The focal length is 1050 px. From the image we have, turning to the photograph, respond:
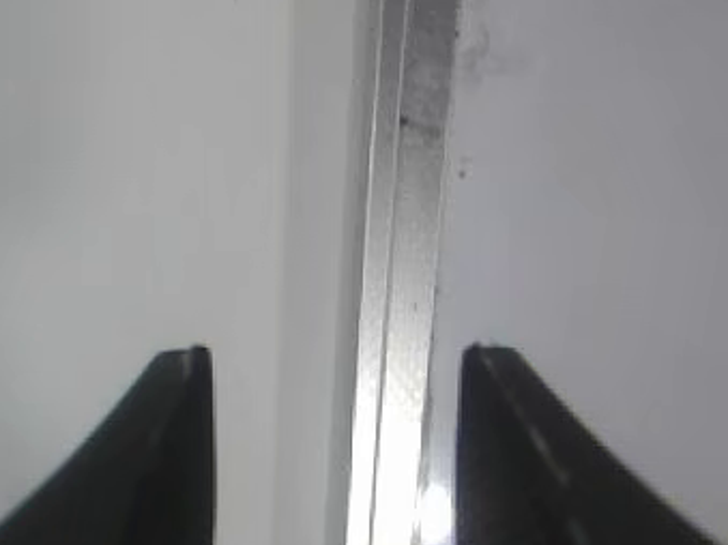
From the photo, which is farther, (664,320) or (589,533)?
(664,320)

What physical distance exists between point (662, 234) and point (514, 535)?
143 mm

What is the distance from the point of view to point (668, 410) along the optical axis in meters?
0.245

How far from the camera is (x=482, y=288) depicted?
230mm

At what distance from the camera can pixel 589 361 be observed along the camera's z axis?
239 mm

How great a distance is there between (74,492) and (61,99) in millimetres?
138

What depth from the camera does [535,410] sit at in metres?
0.103

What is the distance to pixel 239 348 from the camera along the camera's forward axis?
23.4cm

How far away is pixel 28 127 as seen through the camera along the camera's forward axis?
0.690ft

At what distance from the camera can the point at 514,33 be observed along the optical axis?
0.680 ft

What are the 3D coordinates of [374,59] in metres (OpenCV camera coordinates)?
(0.002, -0.043, 0.208)

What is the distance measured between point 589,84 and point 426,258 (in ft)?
0.162

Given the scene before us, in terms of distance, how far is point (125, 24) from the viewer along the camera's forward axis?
7.99 inches

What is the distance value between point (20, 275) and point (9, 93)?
40mm

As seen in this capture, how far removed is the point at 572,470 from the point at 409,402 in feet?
0.487

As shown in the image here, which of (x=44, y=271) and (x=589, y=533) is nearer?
(x=589, y=533)

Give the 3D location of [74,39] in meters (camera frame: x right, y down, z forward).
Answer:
(-0.057, -0.046, 0.204)

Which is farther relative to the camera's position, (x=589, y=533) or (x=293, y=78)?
(x=293, y=78)

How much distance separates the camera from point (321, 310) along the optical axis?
23.1 centimetres

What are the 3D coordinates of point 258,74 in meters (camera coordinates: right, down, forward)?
(-0.021, -0.040, 0.209)

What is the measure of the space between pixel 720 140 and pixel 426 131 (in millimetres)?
61
